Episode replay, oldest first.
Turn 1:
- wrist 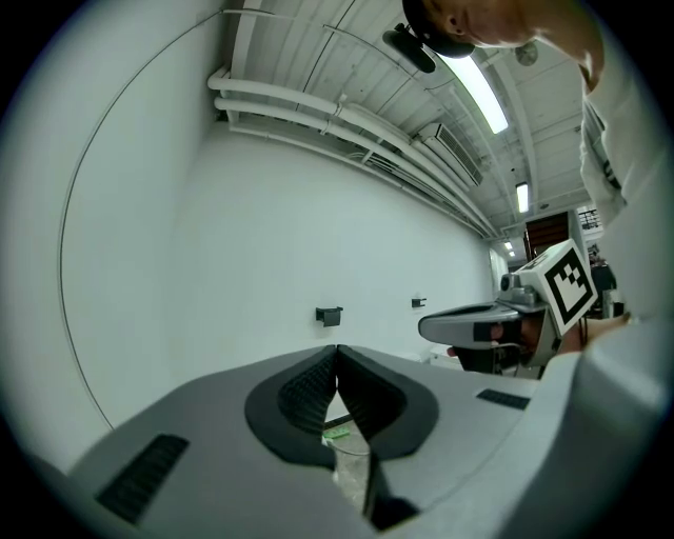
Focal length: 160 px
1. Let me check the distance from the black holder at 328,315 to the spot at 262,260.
about 0.59 m
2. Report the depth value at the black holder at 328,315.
about 1.09 m
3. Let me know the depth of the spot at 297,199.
about 1.22 m
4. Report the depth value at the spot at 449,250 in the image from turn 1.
about 2.21 m
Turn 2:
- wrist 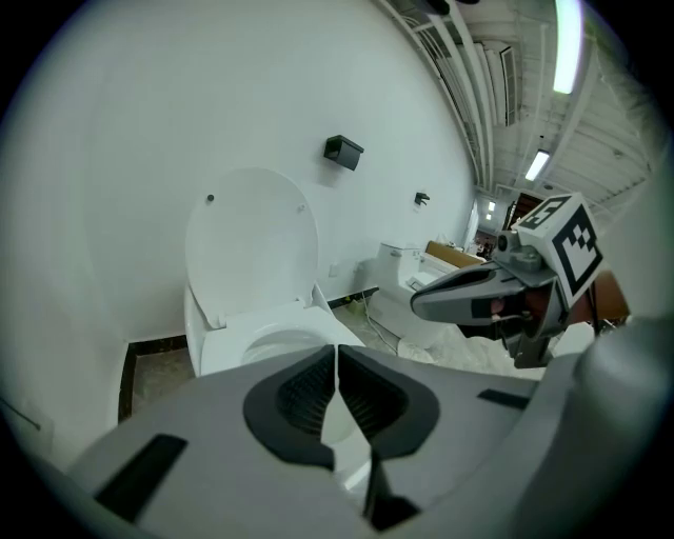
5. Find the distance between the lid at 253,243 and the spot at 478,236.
about 7.71 m
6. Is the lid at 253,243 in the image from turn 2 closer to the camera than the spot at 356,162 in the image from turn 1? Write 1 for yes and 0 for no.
1
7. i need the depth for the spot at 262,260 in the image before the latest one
about 1.04 m
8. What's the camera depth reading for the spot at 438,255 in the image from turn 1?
about 2.03 m
